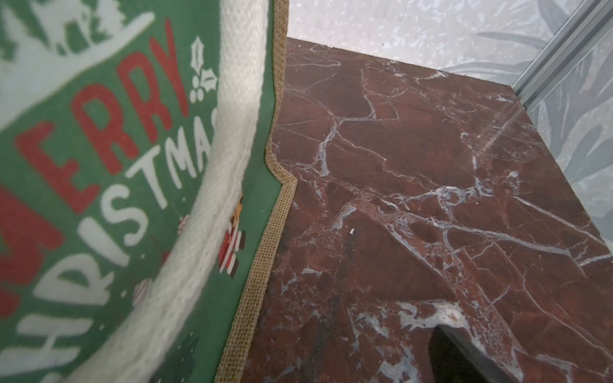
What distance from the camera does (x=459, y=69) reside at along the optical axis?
1.459ft

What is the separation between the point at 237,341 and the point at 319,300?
6.0 cm

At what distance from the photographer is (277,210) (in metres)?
0.219

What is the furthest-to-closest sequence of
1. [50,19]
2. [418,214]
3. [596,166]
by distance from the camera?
[596,166], [418,214], [50,19]

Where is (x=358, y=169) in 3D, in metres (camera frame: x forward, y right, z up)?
(0.272, 0.050, 0.021)

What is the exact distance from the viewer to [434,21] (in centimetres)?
39.7

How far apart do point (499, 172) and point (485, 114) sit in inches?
3.80

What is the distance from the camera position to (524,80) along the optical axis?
437 mm

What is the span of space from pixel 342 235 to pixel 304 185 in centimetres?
5.3

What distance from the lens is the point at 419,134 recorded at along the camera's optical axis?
1.049 ft

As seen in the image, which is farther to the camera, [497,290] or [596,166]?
[596,166]

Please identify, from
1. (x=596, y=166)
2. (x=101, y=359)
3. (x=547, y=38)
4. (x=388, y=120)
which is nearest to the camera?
(x=101, y=359)

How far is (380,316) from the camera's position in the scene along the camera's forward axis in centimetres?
19.8

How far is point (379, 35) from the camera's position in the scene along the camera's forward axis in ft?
1.363

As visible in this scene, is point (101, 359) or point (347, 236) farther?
point (347, 236)

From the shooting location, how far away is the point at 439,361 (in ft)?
0.309

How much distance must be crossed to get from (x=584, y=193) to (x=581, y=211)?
95mm

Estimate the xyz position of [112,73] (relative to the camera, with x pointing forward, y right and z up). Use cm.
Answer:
(6.0, -4.5, 2.6)

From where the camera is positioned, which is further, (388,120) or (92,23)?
(388,120)

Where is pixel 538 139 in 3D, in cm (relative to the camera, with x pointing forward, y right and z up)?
(35.5, 28.7, 6.1)

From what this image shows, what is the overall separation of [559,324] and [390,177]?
6.35 inches

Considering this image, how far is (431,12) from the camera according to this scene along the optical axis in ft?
1.275

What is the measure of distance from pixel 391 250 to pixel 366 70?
24.5cm
